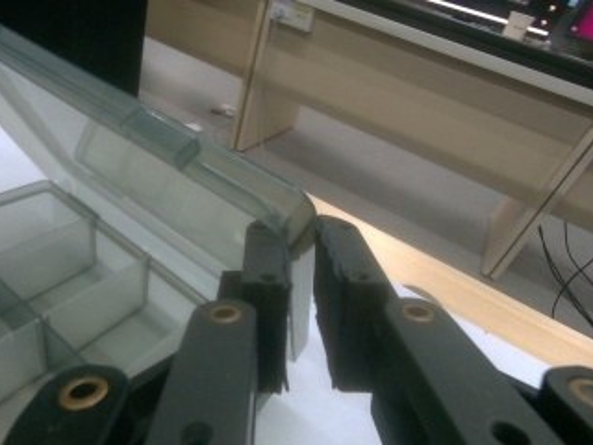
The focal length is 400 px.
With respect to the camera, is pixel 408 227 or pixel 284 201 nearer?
pixel 284 201

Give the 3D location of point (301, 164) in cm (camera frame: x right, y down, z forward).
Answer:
(1.9, -28.9, 200.8)

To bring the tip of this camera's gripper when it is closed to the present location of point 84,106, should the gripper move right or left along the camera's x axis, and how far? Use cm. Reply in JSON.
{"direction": "left", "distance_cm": 6.9}

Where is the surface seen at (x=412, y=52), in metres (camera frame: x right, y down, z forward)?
(0.400, -0.591, 1.439)

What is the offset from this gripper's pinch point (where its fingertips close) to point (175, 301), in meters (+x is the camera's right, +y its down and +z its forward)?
(-0.070, 0.037, 0.118)

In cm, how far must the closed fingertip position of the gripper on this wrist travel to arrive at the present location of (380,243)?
31.7

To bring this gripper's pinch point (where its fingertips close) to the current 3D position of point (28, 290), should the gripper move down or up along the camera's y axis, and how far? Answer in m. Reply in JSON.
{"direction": "down", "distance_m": 0.031}

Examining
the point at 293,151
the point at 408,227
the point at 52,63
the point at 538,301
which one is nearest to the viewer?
the point at 52,63

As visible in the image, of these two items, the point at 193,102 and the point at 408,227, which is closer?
the point at 408,227

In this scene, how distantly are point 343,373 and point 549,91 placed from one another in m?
1.512

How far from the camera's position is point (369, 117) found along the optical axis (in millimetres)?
1617

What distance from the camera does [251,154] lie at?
194.5cm

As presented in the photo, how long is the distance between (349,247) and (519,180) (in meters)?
1.593

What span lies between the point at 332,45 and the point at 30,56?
60.86 inches

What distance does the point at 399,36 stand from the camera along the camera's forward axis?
4.393 feet

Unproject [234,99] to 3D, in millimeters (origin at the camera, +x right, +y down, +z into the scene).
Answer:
(-386, -761, 2464)

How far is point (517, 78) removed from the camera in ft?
4.059

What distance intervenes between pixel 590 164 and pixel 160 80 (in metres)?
2.140

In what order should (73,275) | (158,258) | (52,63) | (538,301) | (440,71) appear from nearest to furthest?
(52,63), (158,258), (73,275), (440,71), (538,301)

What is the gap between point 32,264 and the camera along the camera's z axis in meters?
0.213

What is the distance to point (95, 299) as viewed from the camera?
20.0 cm

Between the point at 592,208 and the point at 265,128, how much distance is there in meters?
1.356

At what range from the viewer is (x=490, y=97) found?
1397 mm

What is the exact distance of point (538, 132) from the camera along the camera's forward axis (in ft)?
4.522

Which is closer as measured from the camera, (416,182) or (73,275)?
(73,275)

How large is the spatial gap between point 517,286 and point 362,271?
1779 millimetres

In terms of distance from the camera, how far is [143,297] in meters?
0.237
